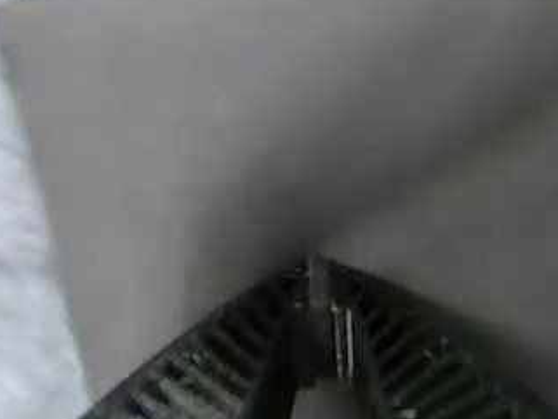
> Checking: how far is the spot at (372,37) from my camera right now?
11 centimetres
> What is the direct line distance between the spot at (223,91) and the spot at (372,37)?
2 centimetres
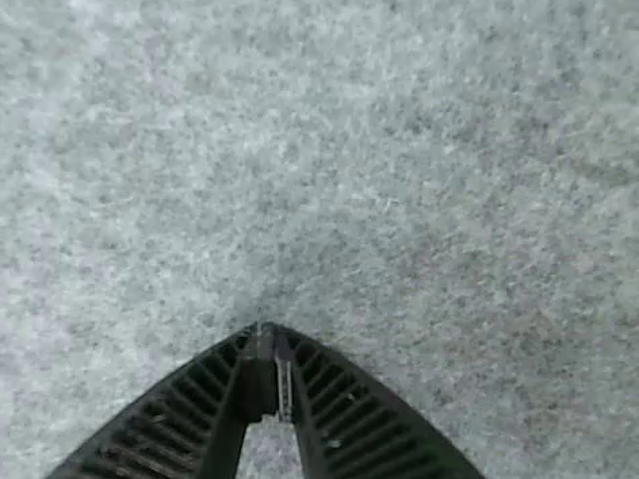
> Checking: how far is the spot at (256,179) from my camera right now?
11 centimetres
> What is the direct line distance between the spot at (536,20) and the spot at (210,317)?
8 centimetres
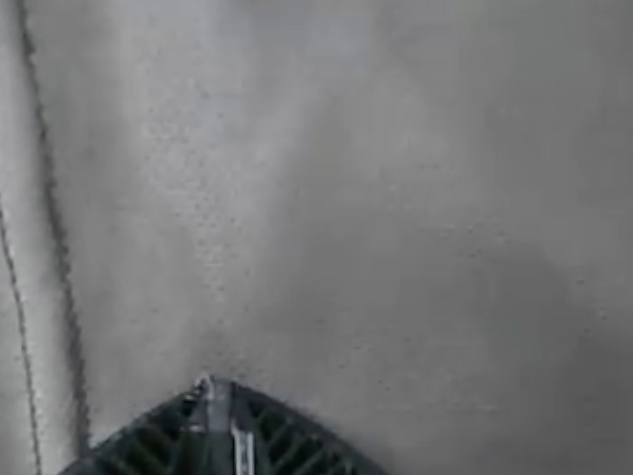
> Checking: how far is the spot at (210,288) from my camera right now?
13 centimetres
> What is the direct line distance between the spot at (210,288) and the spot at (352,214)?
3 centimetres
